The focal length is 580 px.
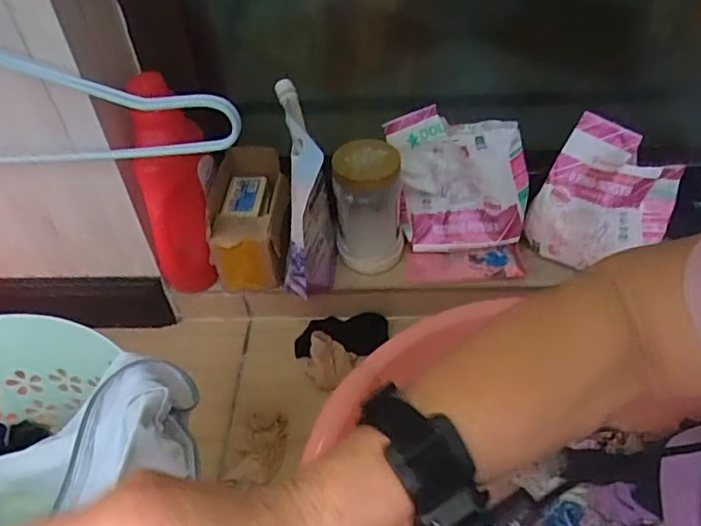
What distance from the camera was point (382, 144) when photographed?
2.653ft

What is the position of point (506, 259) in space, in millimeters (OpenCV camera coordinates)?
(226, -5, 844)

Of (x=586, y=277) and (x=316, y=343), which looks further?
(x=316, y=343)

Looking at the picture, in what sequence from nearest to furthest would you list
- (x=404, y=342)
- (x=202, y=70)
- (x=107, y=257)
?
(x=404, y=342), (x=107, y=257), (x=202, y=70)

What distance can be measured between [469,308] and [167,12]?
759 mm

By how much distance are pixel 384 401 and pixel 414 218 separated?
617 mm

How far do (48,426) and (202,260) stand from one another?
0.948ft

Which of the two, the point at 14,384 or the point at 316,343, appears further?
the point at 316,343

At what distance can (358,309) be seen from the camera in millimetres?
884

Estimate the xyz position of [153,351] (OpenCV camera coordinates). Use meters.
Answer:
(-0.290, 0.131, 0.853)

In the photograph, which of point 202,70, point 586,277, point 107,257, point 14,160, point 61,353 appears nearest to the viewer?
point 586,277

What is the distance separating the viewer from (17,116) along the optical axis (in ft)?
2.18

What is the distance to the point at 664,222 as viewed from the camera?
82.0 centimetres

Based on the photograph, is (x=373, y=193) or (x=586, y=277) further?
(x=373, y=193)

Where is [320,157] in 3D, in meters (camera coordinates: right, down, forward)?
(-0.034, -0.120, 0.664)

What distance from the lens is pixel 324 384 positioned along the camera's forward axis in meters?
0.79

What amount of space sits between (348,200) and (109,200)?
1.012 ft

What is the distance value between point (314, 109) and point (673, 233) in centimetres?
78.6

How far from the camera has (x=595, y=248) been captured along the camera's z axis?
816 mm

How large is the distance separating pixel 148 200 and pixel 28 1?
0.808ft

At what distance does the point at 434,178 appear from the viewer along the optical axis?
0.84 metres

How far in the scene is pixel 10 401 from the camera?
61.0 cm

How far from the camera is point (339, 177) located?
0.77m
